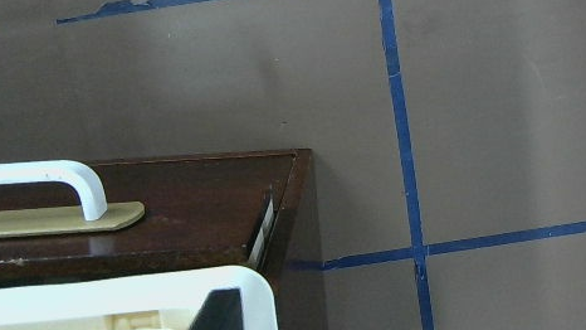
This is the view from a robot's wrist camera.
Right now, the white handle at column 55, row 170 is 0.266 meters from the gripper tips.
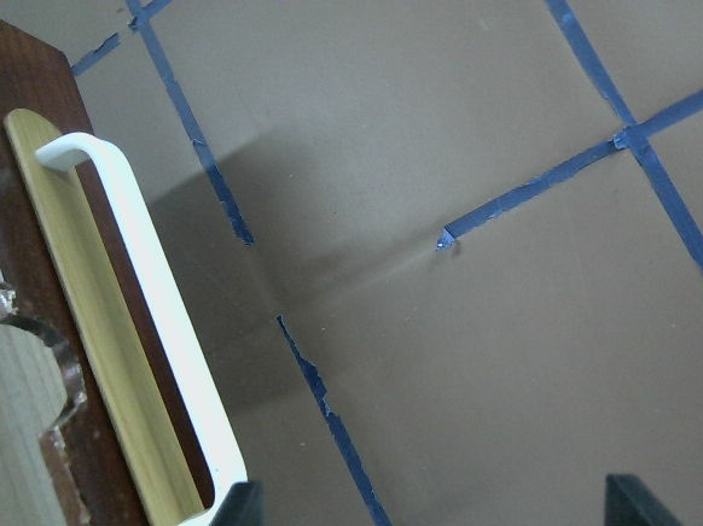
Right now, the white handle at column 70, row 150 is 0.194 meters from the gripper tips.
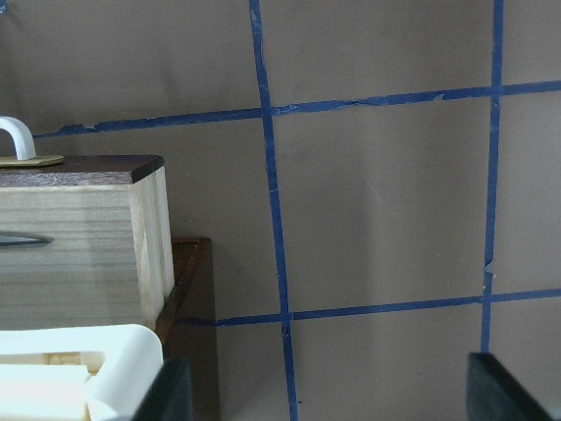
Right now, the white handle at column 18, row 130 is 0.279 meters from the gripper tips.
